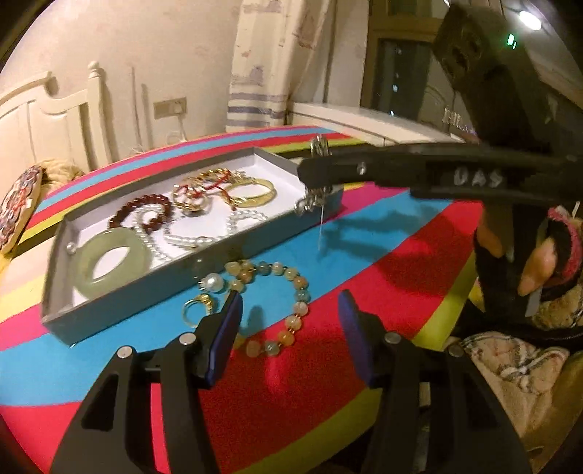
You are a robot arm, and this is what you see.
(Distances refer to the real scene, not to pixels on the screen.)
Question: Compute the norm of the vector from the point at column 342, row 299 to the point at column 438, row 285.
Answer: Roughly 11.8 centimetres

Question: Depth estimate for the point at column 446, row 298, please.
Answer: Roughly 15.0 centimetres

Question: Distance from camera: which is greater, the point at column 342, row 299 or the point at column 178, row 129?
Answer: The point at column 178, row 129

Question: Is the separation between the point at column 398, row 119 and the camera under 30 centimetres? Reply YES or NO.
Answer: NO

Question: does the point at column 438, row 285 sit closer to the lens than the point at column 224, row 174 does
Reply YES or NO.
Answer: YES

Question: please estimate depth for the point at column 102, row 224
Answer: Roughly 19.9 centimetres

